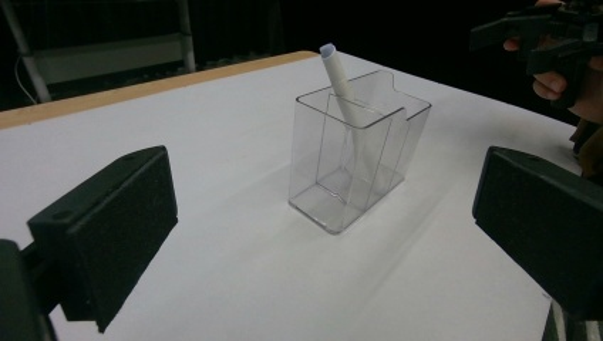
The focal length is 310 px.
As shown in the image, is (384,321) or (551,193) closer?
(551,193)

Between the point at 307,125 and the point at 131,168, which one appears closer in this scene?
the point at 131,168

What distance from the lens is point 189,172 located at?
12.43 inches

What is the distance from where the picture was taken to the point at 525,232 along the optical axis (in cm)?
7.4

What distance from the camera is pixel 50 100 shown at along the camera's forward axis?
1398 mm

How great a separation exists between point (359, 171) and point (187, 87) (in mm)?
376

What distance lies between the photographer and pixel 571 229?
2.51 inches

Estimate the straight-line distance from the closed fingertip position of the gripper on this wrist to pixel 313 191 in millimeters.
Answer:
148

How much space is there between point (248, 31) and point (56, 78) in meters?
1.61

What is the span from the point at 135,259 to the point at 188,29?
1.98 m

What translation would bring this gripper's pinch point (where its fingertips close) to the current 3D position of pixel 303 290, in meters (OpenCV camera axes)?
(-0.008, 0.082, 0.104)

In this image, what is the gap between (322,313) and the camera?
0.20 meters

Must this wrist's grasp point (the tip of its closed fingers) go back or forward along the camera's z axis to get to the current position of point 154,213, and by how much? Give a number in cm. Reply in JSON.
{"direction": "back", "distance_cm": 3.0}

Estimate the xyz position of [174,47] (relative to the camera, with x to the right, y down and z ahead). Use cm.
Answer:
(-74.8, -72.4, 180.3)

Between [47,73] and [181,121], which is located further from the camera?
[47,73]

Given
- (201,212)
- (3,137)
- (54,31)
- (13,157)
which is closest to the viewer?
(201,212)

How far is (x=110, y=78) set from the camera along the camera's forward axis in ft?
6.53

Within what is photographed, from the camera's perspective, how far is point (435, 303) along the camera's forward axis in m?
0.21

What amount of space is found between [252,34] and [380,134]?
2.77 m

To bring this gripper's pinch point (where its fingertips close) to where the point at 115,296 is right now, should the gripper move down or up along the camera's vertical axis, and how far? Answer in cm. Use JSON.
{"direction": "down", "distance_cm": 2.5}

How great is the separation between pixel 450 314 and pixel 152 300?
0.20m

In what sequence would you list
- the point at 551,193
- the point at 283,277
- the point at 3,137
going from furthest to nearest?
the point at 3,137
the point at 283,277
the point at 551,193

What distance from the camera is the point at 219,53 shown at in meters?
2.58

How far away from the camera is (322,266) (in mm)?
234

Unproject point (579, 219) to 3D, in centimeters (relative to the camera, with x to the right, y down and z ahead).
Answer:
(5.6, 1.0, 6.2)

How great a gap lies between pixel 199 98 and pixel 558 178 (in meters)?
0.46

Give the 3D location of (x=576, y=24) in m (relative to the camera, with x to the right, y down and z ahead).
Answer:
(0.282, -0.150, 0.315)
